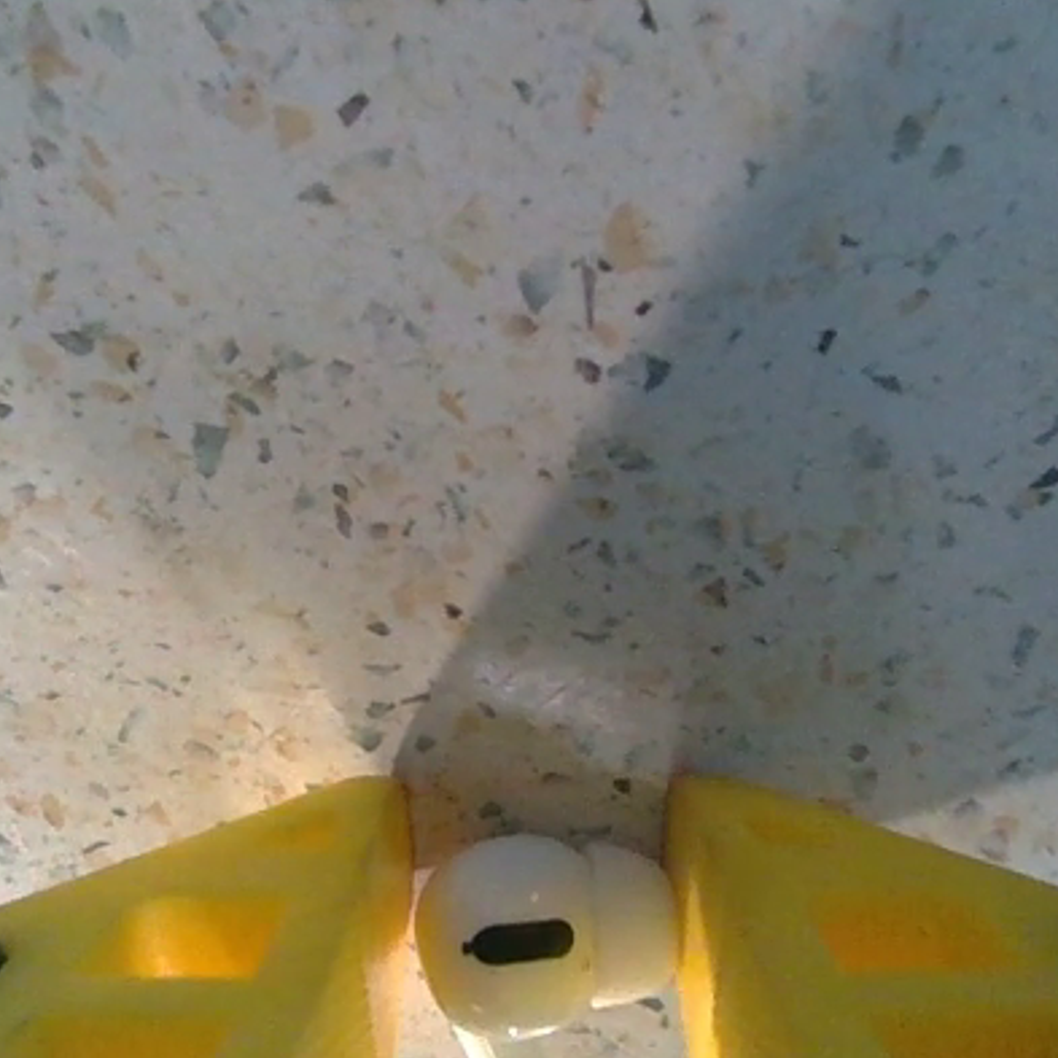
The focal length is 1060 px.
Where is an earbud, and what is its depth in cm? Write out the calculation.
Location: (512, 946)
Endpoints: (523, 835), (570, 1020)
Size in pixels = sqrt((570 - 523)^2 + (1020 - 835)^2) = 191 px
Actual size: about 1.5 cm
Distance from the camera = focal length * actual size / size in pixels = 1060 * 1.5 / 191 = 8.3 cm
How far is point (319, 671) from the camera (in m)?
0.09
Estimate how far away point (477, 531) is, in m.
0.08
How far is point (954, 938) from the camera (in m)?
0.07
